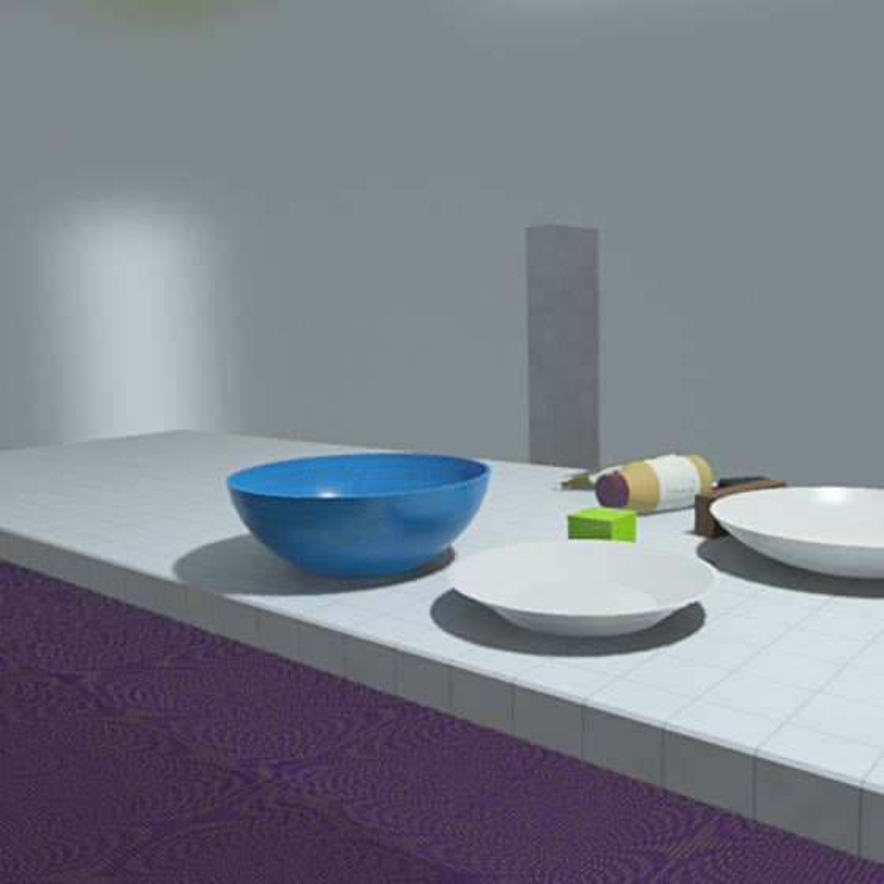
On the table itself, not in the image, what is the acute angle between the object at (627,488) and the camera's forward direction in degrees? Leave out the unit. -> 63
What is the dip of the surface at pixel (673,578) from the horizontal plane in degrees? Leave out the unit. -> 32
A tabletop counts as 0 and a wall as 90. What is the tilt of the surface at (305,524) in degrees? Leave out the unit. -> 67
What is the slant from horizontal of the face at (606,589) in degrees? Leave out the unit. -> 1
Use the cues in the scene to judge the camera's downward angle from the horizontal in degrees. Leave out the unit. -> 8
